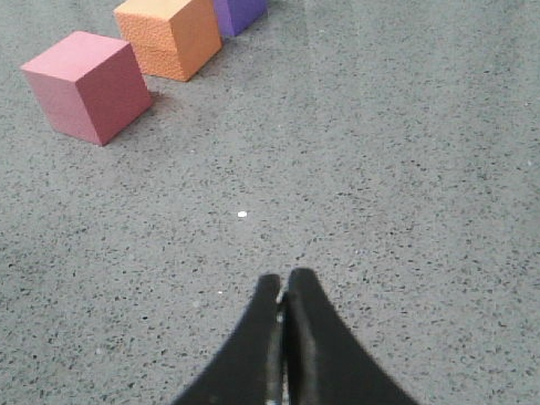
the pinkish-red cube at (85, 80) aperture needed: 8.3 cm.
